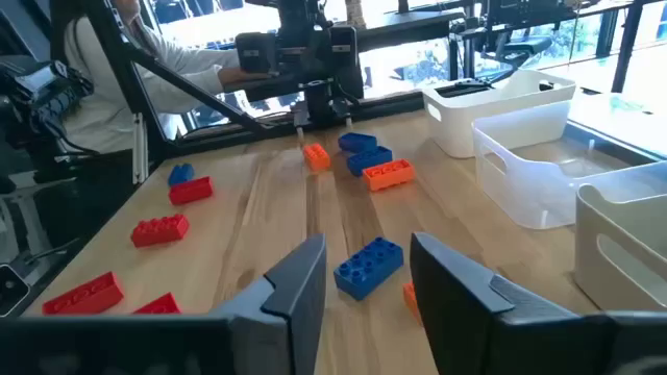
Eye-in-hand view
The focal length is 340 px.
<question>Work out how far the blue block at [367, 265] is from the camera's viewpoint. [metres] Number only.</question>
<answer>0.312</answer>
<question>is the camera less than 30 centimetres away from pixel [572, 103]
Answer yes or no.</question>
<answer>no</answer>
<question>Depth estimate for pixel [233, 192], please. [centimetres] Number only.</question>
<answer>53.6</answer>
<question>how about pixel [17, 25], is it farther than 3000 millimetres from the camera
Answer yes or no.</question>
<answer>no</answer>
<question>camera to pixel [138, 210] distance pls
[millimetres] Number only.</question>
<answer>533</answer>
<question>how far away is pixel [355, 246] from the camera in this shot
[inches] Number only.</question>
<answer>14.6</answer>
